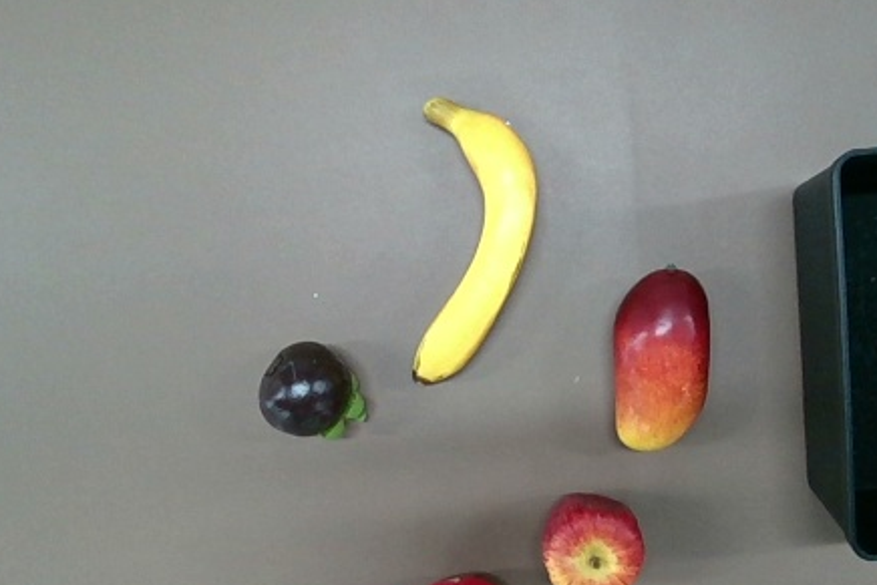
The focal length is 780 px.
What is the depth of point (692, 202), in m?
0.54
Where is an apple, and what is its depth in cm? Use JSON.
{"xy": [592, 547], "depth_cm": 49.9}
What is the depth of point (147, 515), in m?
0.56
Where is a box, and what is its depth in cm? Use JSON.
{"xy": [821, 368], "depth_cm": 49.2}
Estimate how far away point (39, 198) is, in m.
0.54
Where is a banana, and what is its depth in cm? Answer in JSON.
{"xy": [485, 242], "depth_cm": 50.6}
